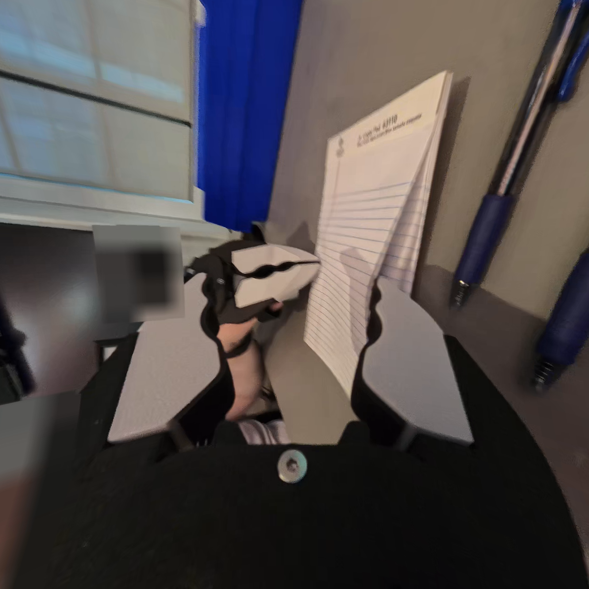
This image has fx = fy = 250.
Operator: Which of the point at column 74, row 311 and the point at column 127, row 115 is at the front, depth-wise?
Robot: point at column 74, row 311
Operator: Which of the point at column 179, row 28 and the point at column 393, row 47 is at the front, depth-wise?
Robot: point at column 393, row 47
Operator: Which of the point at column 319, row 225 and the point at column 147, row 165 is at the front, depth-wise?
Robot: point at column 319, row 225
